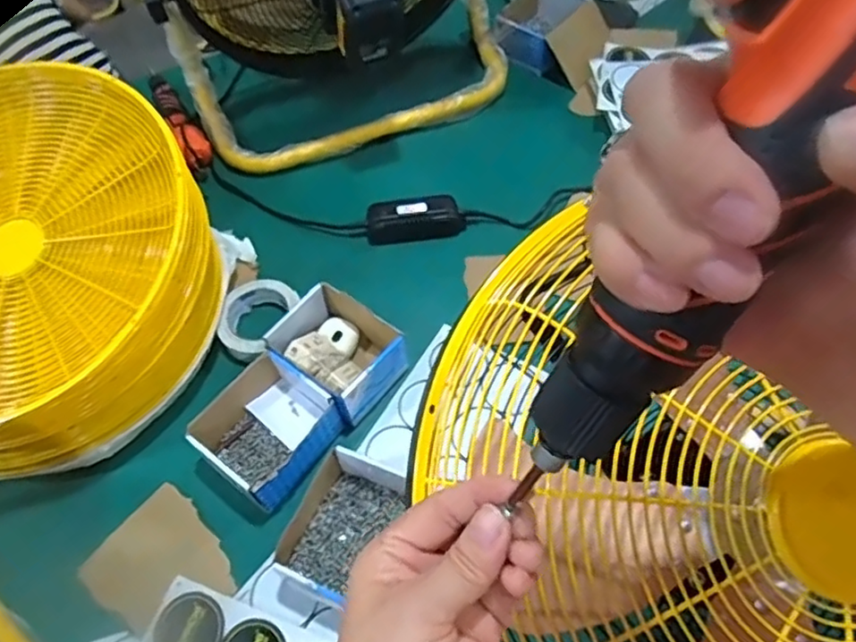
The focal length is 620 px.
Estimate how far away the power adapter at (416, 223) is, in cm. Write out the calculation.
Edge pixels: (365, 226), (463, 213)
Actual span ≈ 13.8 cm
Span in pixels = √((463 - 365)² + (226 - 213)²) = 99 px
Depth = focal length · actual span / span in pixels = 620 · 13.8 / 99 = 86.4 cm
